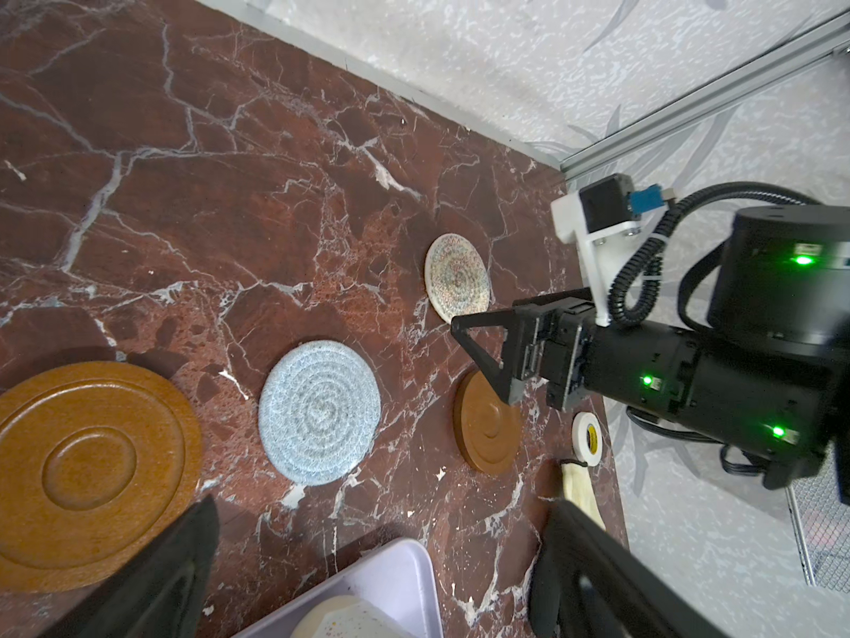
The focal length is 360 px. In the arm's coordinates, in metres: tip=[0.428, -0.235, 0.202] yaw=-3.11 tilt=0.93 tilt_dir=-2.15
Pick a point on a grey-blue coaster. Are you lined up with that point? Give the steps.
Grey-blue coaster: at (322, 395)
Going straight down, the gripper lands at: (207, 460)
Gap right in the picture ~ 0.079 m
Gap up in the picture ~ 0.043 m
Picture right, in the arm's axes = (cos(yaw), sin(yaw)) = (cos(-3.11), sin(-3.11)) = (-1.000, -0.032)
Picture up, in the arm's axes = (-sin(yaw), cos(yaw)) = (0.032, -1.000)
Move = gap right * picture right + gap up * picture up = 0.079 * (-1.000, -0.032) + 0.043 * (0.032, -1.000) = (-0.078, -0.046) m
Goal = tip + move = (0.428, -0.235) + (-0.078, -0.046) = (0.350, -0.281) m
Length of the move = sqrt((-0.078)**2 + (-0.046)**2) = 0.091 m
Lined up (within 0.02 m)? 0.091 >= 0.02, so no
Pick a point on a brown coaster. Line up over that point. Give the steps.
Brown coaster: at (74, 466)
Going straight down, the gripper lands at: (207, 460)
Gap right in the picture ~ -0.069 m
Gap up in the picture ~ 0.003 m
Picture right, in the arm's axes = (cos(yaw), sin(yaw)) = (cos(-3.11), sin(-3.11)) = (-1.000, -0.032)
Picture up, in the arm's axes = (-sin(yaw), cos(yaw)) = (0.032, -1.000)
Move = gap right * picture right + gap up * picture up = -0.069 * (-1.000, -0.032) + 0.003 * (0.032, -1.000) = (0.069, -0.001) m
Goal = tip + move = (0.428, -0.235) + (0.069, -0.001) = (0.497, -0.236) m
Length of the move = sqrt(0.069**2 + (-0.001)**2) = 0.069 m
Lined up to begin with (within 0.02 m)? 0.069 >= 0.02, so no
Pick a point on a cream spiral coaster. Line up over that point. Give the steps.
Cream spiral coaster: at (456, 275)
Going straight down, the gripper lands at: (207, 460)
Gap right in the picture ~ 0.245 m
Gap up in the picture ~ 0.172 m
Picture right, in the arm's axes = (cos(yaw), sin(yaw)) = (cos(-3.11), sin(-3.11)) = (-1.000, -0.032)
Picture up, in the arm's axes = (-sin(yaw), cos(yaw)) = (0.032, -1.000)
Move = gap right * picture right + gap up * picture up = 0.245 * (-1.000, -0.032) + 0.172 * (0.032, -1.000) = (-0.239, -0.180) m
Goal = tip + move = (0.428, -0.235) + (-0.239, -0.180) = (0.189, -0.415) m
Length of the move = sqrt((-0.239)**2 + (-0.180)**2) = 0.299 m
Lined up to begin with (within 0.02 m)? 0.299 >= 0.02, so no
